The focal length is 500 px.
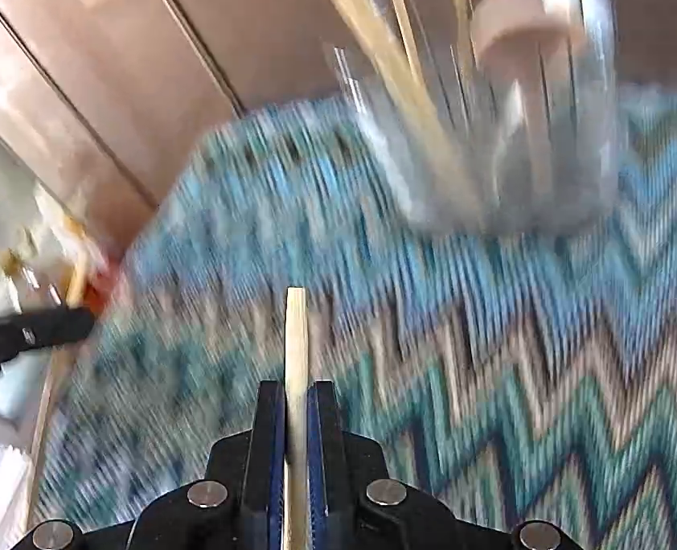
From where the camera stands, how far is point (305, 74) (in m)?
0.42

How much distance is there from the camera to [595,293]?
0.24 meters

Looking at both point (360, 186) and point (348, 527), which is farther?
point (360, 186)

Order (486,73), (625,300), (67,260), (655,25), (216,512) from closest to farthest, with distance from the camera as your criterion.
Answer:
(216,512) → (486,73) → (625,300) → (655,25) → (67,260)

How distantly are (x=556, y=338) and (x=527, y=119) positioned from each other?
4.35 inches

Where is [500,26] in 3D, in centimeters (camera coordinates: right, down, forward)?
(6.4, -9.4, 16.6)

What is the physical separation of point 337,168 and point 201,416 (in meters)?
0.21

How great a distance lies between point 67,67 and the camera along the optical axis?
498mm

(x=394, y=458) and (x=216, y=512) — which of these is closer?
(x=216, y=512)

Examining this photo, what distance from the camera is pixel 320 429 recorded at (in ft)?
0.34

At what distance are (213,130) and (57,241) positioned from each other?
1.979 feet

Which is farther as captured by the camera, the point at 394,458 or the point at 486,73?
the point at 394,458

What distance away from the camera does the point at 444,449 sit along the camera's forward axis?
0.754ft

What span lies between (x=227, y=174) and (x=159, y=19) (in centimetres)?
17.0

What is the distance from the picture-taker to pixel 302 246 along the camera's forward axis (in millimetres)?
344

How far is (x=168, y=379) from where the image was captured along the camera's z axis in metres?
0.32

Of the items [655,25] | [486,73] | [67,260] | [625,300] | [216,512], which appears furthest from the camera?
[67,260]

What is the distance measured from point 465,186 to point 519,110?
2.37 inches

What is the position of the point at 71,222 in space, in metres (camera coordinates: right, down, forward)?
(-0.531, -0.105, 0.888)

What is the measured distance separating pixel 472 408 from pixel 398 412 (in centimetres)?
3.9

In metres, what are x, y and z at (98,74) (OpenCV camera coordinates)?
(-0.275, -0.235, 0.494)

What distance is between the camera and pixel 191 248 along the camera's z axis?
383 mm

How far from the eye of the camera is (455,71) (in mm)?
223
